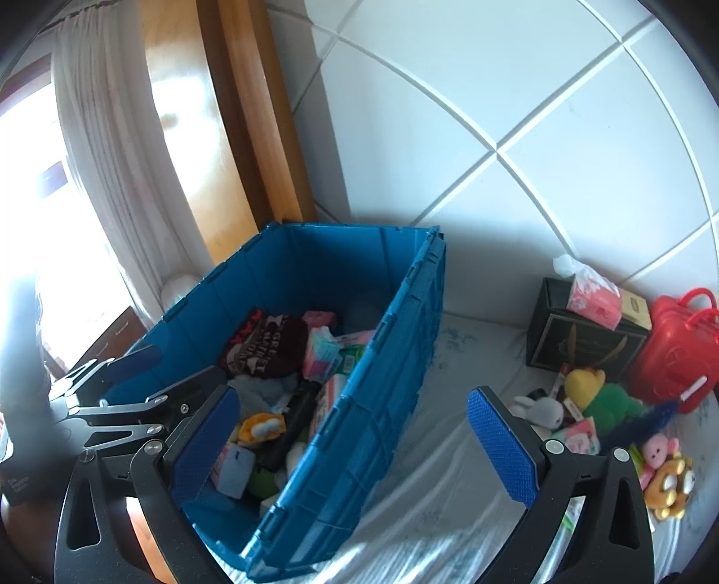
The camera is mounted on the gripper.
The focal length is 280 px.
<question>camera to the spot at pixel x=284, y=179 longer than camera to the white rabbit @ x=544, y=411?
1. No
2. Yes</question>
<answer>2</answer>
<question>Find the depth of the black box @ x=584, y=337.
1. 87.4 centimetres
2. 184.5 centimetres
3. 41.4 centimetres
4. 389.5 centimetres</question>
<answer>3</answer>
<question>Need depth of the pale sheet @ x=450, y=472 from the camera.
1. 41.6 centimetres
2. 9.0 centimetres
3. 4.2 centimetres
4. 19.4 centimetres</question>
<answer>1</answer>
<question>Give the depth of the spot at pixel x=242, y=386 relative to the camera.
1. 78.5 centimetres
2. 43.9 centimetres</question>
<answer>2</answer>
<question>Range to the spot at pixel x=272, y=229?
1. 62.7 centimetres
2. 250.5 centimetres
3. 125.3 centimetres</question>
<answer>1</answer>
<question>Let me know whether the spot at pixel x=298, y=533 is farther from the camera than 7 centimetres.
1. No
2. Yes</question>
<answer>2</answer>
